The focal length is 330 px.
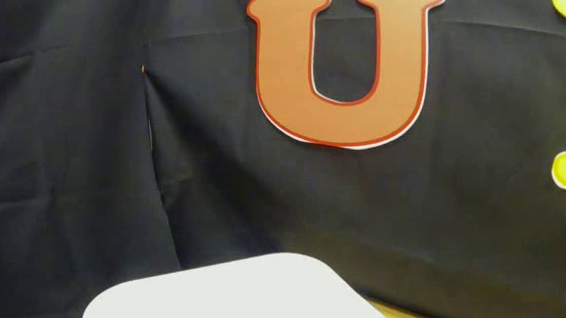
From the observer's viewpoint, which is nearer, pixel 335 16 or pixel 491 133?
pixel 491 133

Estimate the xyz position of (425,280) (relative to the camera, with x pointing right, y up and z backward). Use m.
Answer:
(0.216, -0.195, -0.413)

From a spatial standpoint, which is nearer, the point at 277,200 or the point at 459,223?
the point at 459,223

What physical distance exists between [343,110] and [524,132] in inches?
9.34

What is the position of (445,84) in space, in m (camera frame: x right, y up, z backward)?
(0.193, 0.112, -0.348)

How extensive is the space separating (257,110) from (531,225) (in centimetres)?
44.0

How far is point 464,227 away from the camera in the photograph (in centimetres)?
35.8

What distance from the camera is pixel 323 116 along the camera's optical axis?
0.45 metres

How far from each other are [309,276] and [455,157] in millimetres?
257

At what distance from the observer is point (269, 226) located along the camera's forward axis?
56.6 cm

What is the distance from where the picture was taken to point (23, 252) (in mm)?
505

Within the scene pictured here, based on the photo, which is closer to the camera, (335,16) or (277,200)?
(335,16)

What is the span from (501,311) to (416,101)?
1.211 ft

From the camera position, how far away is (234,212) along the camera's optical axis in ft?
2.04

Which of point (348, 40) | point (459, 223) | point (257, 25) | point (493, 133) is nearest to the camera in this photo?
point (493, 133)

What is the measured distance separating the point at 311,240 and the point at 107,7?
69.1 centimetres

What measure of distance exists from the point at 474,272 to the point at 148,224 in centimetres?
66.7

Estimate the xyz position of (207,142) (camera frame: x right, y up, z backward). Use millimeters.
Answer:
(-139, 38, -594)

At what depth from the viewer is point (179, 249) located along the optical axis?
723 mm

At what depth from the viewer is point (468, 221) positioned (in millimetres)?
352

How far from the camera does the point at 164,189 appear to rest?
681mm

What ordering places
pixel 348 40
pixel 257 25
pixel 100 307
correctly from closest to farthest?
1. pixel 100 307
2. pixel 348 40
3. pixel 257 25

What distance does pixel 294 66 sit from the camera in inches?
18.47
